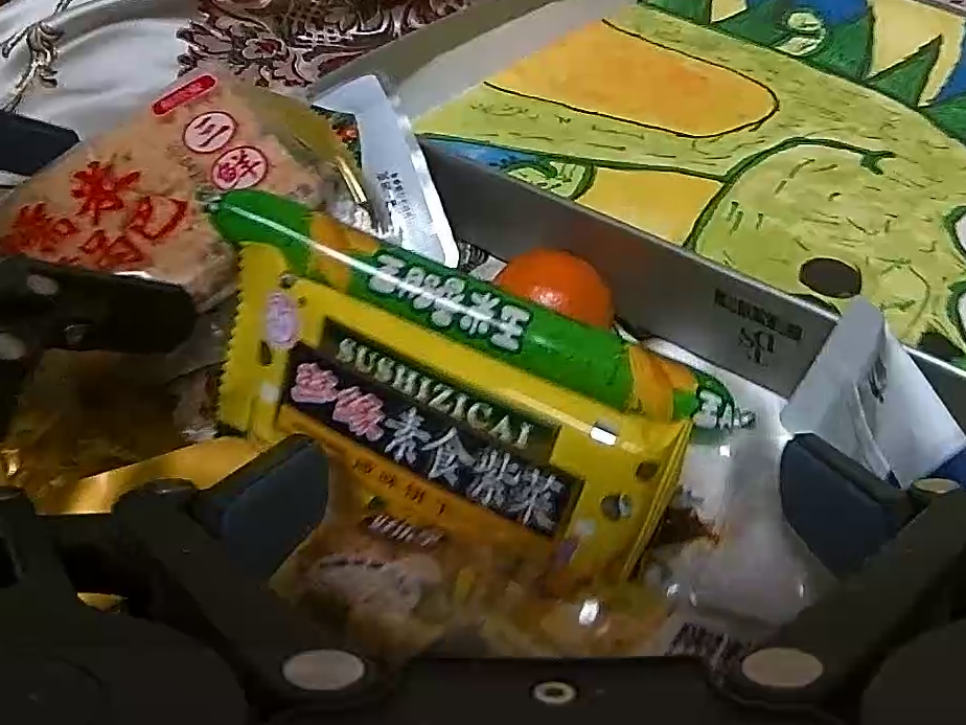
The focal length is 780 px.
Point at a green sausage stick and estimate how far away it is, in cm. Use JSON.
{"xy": [595, 363], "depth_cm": 16.5}
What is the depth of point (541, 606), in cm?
13.5
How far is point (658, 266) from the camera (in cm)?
19.4
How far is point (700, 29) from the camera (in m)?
0.380
